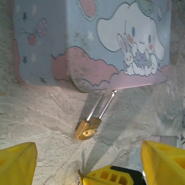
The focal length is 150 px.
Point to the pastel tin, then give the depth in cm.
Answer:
(91, 38), 8.8 cm

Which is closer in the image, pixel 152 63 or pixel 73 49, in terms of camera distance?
pixel 73 49

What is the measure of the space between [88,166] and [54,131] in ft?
0.27

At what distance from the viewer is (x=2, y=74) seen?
119mm

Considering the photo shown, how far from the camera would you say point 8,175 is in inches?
2.40

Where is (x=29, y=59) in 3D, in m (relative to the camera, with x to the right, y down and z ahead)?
(-0.045, -0.023, 0.106)

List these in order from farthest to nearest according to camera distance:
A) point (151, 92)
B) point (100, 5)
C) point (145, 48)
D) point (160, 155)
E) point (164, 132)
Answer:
point (164, 132) > point (151, 92) > point (145, 48) > point (100, 5) > point (160, 155)

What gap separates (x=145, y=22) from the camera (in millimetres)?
143

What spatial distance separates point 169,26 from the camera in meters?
0.20

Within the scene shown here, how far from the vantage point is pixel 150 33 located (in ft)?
0.50

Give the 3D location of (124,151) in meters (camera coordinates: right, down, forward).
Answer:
(0.059, 0.108, 0.280)

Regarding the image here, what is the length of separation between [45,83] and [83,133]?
89 millimetres

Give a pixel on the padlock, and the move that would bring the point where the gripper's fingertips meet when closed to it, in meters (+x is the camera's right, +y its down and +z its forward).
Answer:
(87, 129), offset (-0.003, 0.007, 0.079)

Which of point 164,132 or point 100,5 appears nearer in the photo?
point 100,5

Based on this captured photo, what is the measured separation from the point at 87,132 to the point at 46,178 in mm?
64

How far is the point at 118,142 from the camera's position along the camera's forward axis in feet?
0.85

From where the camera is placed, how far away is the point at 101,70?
96mm

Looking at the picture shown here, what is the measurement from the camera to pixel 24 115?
0.13m

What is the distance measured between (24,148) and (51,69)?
45 millimetres
